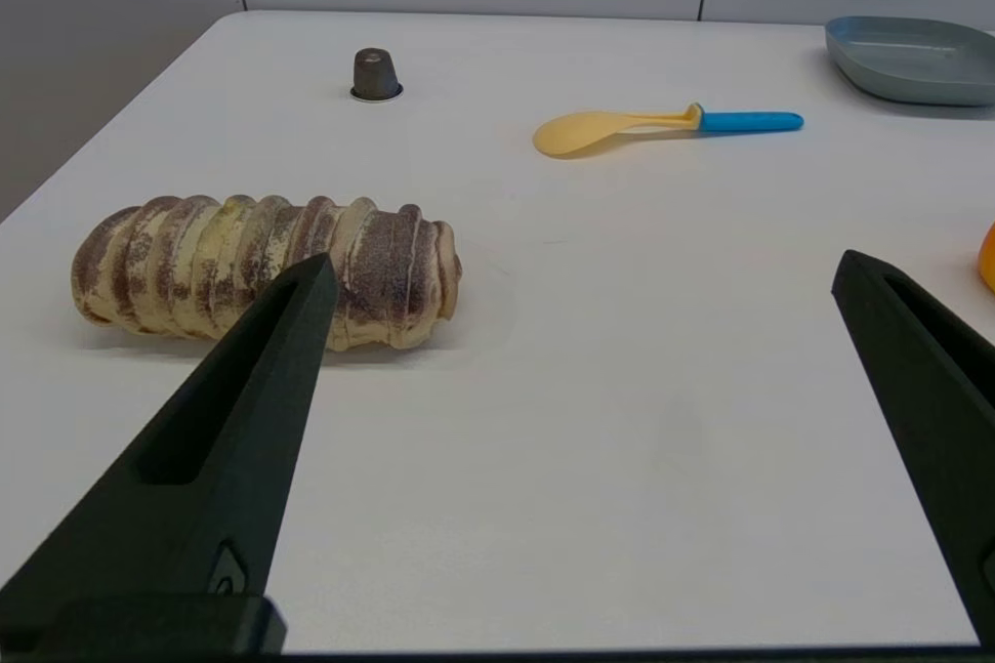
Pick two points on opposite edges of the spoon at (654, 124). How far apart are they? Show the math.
True size ~ 15.4 cm
Edge pixels: (533, 138), (771, 111)
Size in pixels = sqrt((771 - 533)**2 + (138 - 111)**2) = 240 px
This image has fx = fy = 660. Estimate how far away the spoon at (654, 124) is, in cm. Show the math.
Depth = focal length * true size / size in pixels = 660 * 15.4 / 240 = 42.4 cm
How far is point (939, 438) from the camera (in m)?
0.090
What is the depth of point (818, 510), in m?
0.216
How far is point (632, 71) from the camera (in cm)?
49.3
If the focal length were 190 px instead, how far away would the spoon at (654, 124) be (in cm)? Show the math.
Depth = focal length * true size / size in pixels = 190 * 15.4 / 240 = 12.2 cm
